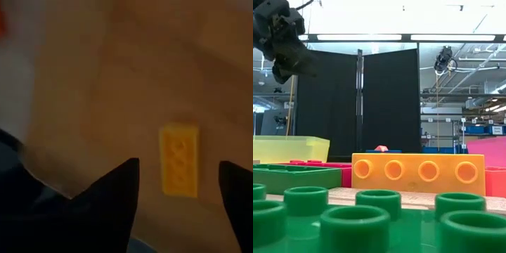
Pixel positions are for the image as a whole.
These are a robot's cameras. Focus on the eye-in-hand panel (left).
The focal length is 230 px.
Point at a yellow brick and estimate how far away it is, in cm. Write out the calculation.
Position in the image: (179, 161)
Endpoints: (160, 160), (198, 160)
Apparent size = 198 - 160 = 38 px
Real size ≈ 3.5 cm
Depth = focal length * real size / apparent size = 230 * 3.5 / 38 = 21.2 cm
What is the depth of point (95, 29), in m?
0.209
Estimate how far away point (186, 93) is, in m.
0.206
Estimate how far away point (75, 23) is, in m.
0.213
